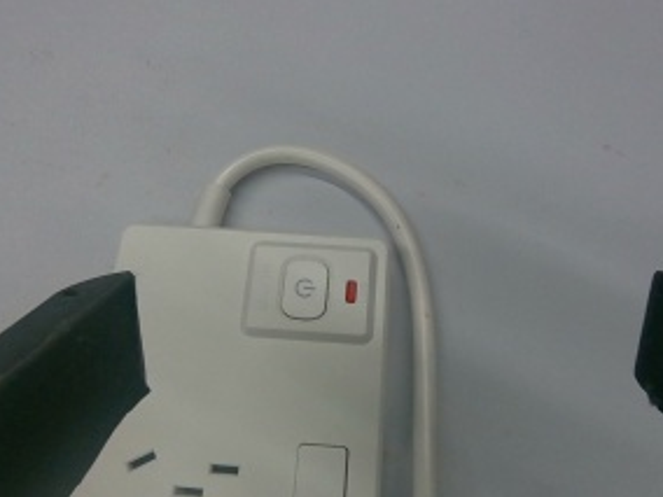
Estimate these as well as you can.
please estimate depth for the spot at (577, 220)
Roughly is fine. about 18 centimetres
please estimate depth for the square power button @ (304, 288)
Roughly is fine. about 15 centimetres
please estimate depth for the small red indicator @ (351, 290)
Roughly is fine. about 15 centimetres
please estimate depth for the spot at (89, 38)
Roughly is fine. about 22 centimetres
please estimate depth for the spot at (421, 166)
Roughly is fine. about 19 centimetres
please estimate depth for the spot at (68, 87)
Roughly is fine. about 21 centimetres
